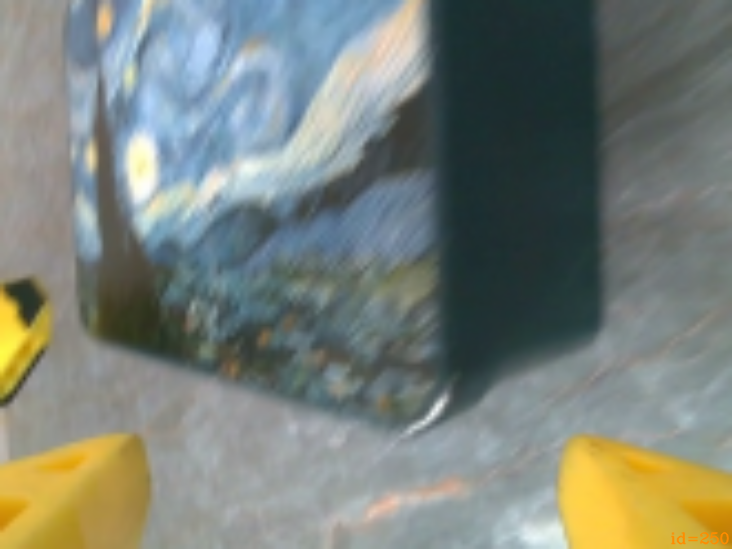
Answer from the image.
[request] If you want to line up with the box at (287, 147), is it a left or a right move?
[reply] left
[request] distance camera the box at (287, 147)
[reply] 12.8 cm
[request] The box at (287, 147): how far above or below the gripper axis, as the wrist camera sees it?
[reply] up by 3.6 cm
